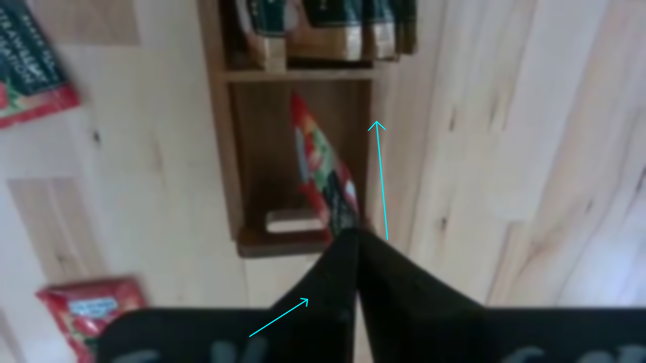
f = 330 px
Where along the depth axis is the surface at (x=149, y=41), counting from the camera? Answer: 17.0 centimeters
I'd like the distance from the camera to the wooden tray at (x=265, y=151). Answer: 19.5 centimeters
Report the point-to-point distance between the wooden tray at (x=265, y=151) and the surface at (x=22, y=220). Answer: 15.9 centimeters
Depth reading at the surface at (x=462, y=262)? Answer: 26.0 centimeters
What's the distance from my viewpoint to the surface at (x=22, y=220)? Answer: 20.2 centimeters
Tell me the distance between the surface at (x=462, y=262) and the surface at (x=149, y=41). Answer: 26.0 centimeters
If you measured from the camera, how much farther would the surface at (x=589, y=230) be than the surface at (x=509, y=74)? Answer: 6.1 centimeters
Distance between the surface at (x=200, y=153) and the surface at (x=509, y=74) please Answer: 19.5 centimeters
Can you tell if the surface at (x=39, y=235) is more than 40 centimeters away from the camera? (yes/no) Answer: No
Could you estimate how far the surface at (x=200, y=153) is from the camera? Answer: 19.8 centimeters
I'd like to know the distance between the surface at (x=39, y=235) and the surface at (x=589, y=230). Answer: 40.0 centimeters
